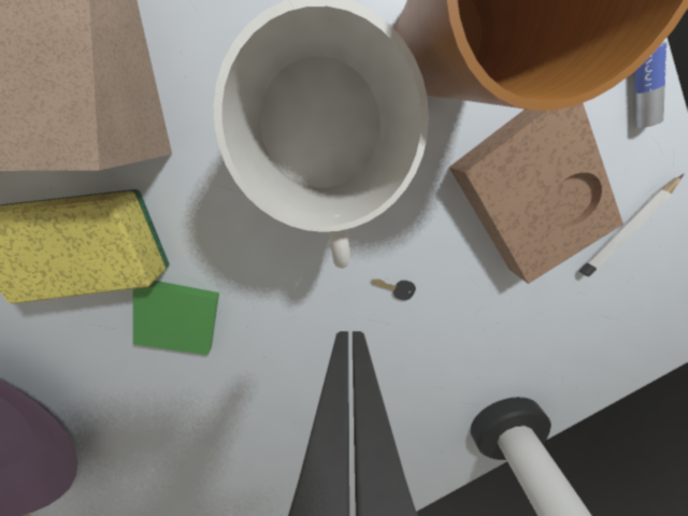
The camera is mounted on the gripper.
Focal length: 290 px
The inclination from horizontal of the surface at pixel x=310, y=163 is 0°.
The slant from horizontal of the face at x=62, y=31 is 23°.
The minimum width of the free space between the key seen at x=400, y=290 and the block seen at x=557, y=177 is 7.5 cm.
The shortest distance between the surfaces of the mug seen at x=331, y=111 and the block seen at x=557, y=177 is 5.6 cm.
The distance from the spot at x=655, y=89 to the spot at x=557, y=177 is 8.4 cm.
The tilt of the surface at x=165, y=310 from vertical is 90°.
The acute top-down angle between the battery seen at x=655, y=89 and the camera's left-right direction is 65°.
